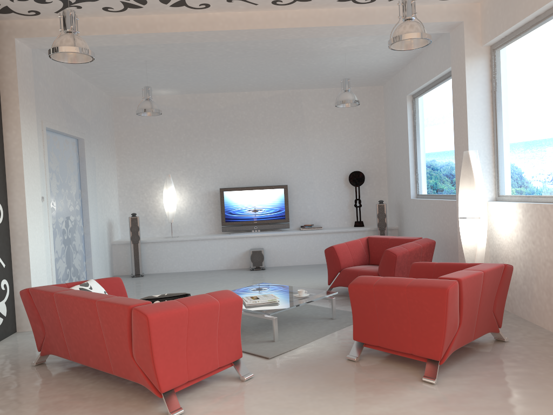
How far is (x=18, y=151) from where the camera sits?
17.7 ft

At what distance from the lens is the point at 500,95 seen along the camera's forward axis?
17.9 feet

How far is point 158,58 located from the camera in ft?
23.2

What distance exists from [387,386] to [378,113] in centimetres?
728

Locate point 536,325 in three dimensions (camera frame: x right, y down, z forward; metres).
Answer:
(2.56, 1.16, 4.72)

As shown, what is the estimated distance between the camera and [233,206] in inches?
376

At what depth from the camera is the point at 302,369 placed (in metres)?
3.87

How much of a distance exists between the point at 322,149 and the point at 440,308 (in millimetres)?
6665

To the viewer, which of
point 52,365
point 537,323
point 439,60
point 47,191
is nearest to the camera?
point 52,365

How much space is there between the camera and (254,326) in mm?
5135

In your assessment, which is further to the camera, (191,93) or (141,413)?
(191,93)

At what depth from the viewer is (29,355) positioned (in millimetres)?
4564

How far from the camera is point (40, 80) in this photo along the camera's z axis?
6406 mm

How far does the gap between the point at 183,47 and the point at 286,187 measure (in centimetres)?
375

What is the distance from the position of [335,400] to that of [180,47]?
17.0ft

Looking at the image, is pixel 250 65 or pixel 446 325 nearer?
pixel 446 325

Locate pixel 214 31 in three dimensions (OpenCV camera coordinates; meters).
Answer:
(-0.70, -2.01, 5.45)

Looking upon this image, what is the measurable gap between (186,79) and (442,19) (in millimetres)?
4551

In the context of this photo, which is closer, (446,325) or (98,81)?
(446,325)

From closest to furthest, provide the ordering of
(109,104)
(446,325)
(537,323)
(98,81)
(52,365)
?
(446,325), (52,365), (537,323), (98,81), (109,104)

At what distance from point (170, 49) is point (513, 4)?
431cm

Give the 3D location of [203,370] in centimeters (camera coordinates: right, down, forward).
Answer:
(-53, 118, 348)

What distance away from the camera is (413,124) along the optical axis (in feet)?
27.4
